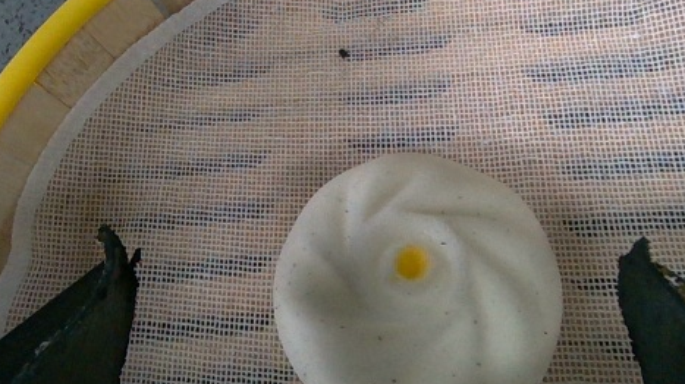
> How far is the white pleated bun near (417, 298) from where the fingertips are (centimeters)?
1.0
